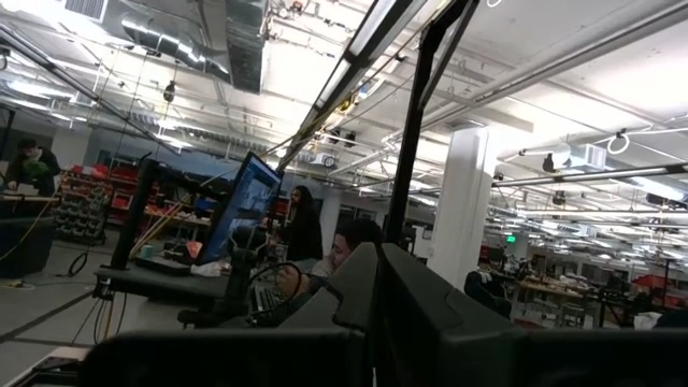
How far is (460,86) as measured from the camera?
11.258ft

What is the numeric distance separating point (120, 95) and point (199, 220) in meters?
2.189

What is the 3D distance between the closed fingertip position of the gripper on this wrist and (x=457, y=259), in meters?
3.768

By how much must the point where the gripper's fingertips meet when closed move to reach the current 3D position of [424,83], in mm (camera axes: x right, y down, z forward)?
(197, -324, 828)

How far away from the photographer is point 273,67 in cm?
380.4

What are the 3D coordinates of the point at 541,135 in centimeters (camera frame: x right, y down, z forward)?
(232.0, -72.6, 414.5)

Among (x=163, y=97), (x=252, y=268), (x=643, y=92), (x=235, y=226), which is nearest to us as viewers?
(x=252, y=268)

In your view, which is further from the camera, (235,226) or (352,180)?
(352,180)

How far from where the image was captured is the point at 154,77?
4740 mm

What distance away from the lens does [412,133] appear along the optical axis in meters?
0.916

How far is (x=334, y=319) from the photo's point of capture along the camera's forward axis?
0.061 m

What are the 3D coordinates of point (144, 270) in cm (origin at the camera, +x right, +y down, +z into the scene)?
(-71.7, 26.1, 122.5)

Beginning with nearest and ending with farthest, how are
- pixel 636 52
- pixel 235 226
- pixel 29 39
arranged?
1. pixel 235 226
2. pixel 636 52
3. pixel 29 39

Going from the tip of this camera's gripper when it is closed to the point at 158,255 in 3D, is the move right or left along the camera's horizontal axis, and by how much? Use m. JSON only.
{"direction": "left", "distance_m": 0.766}

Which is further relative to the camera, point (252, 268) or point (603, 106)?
point (603, 106)

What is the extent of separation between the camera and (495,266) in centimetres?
498.8

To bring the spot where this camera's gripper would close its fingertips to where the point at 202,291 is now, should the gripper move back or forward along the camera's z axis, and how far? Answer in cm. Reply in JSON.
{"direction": "forward", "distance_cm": 102.7}

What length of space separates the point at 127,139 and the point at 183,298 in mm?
4823

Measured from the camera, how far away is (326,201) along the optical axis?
5.342 meters

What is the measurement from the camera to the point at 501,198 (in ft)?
17.592

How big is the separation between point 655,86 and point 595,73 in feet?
1.627

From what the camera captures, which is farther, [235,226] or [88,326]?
[88,326]

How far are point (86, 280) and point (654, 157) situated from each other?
650.4cm

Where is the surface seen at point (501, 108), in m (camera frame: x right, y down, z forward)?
(1.688, -0.971, 3.802)

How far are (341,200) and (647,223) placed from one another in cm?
444.2

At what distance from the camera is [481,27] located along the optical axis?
270.7cm

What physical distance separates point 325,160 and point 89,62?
331.3 centimetres
